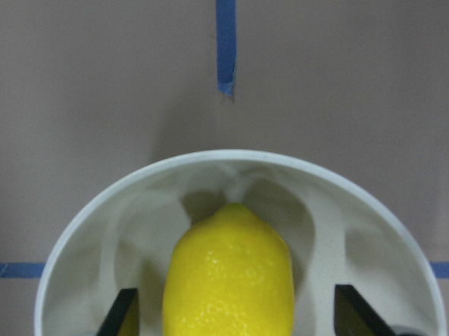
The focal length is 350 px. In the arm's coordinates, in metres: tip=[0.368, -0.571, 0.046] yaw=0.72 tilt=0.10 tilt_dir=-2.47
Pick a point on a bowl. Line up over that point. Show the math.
Bowl: pixel (101, 237)
Where the gripper would land: (234, 296)
Gap right in the picture ≈ -0.057 m
Gap up in the picture ≈ 0.030 m
Picture right, in the arm's axes = (cos(yaw), sin(yaw)) = (cos(0.72), sin(0.72)) = (0.752, 0.659)
Picture up, in the arm's axes = (-sin(yaw), cos(yaw)) = (-0.659, 0.752)
Move = gap right * picture right + gap up * picture up = -0.057 * (0.752, 0.659) + 0.030 * (-0.659, 0.752) = (-0.063, -0.015) m
Target = tip + move = (0.368, -0.571) + (-0.063, -0.015) = (0.305, -0.586) m
Distance to move = sqrt((-0.063)^2 + (-0.015)^2) = 0.065 m
Already lined up (within 0.02 m)? 0.065 >= 0.02, so no
